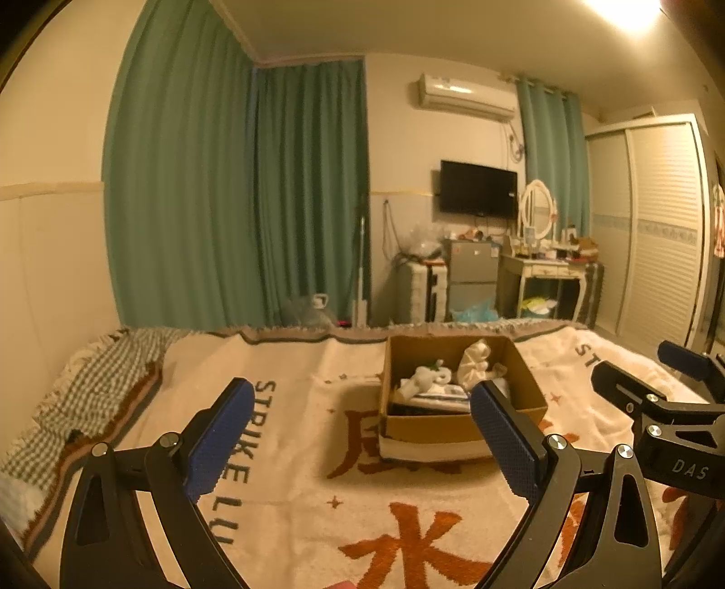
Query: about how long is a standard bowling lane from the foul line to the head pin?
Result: it's about 60 feet, or a little over 18 meters.
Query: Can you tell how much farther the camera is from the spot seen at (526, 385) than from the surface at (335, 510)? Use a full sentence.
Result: The distance from the camera to the spot seen at (526, 385) minus the distance to the surface at (335, 510) comes out to 76mm.
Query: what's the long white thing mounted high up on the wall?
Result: an air conditioner
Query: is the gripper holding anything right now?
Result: no, its jaws are open and not holding anything.
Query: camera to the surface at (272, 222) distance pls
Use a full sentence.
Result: The z-distance from the camera to the surface at (272, 222) is 2118mm.
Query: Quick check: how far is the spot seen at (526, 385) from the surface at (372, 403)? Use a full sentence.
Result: The segment joining the spot seen at (526, 385) and the surface at (372, 403) has a length of 257mm.
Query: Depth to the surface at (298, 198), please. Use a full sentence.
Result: From the viewpoint of this photo, the surface at (298, 198) is 2108mm away.
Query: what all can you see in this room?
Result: there's a bed with a cream blanket, an open box with stuff in it, green curtains, a tv, an air conditioner, a vanity with a mirror, a suitcase and a white wardrobe, plus black gripper parts up close.
